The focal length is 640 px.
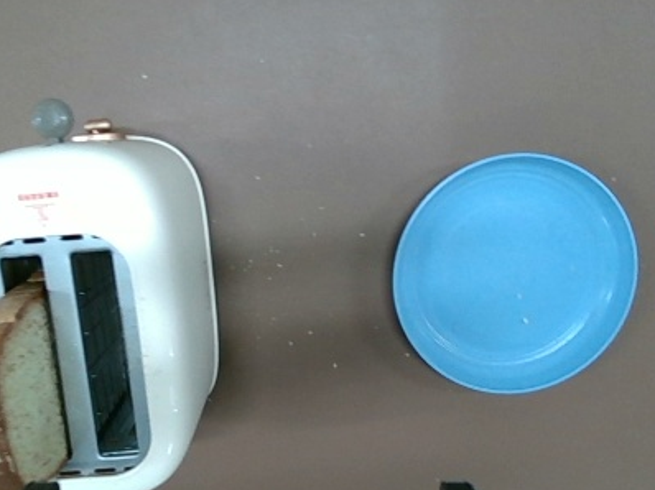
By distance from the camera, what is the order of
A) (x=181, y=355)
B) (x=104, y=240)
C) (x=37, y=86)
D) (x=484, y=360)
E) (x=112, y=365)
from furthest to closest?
1. (x=484, y=360)
2. (x=37, y=86)
3. (x=112, y=365)
4. (x=181, y=355)
5. (x=104, y=240)

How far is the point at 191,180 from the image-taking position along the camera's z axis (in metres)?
0.48

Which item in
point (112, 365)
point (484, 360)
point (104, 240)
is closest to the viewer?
point (104, 240)

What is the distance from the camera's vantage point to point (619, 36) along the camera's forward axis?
518 mm

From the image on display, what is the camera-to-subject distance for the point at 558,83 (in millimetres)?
522

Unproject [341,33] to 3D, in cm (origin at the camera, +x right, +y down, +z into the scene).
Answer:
(1.1, -16.6, 50.4)

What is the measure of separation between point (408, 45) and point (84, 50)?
0.839 feet

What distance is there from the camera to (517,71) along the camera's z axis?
1.700 ft

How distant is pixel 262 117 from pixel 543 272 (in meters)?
0.27

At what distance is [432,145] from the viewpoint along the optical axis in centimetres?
52.4

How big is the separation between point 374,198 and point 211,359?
186 mm

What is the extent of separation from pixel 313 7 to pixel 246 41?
0.194 ft

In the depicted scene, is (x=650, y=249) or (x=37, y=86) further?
(x=650, y=249)

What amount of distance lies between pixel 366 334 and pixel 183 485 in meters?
0.21

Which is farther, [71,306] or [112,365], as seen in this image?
[112,365]

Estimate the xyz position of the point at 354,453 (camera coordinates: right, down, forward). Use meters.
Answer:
(0.024, 0.185, 0.567)

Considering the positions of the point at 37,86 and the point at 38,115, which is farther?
the point at 37,86

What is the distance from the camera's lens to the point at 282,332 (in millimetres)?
543

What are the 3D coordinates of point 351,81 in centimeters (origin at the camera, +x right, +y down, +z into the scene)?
(1.9, -13.0, 51.1)

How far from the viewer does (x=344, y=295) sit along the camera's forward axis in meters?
0.54

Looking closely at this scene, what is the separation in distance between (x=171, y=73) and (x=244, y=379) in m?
0.26

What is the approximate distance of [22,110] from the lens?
49.8cm

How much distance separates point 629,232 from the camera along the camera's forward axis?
51.9 centimetres
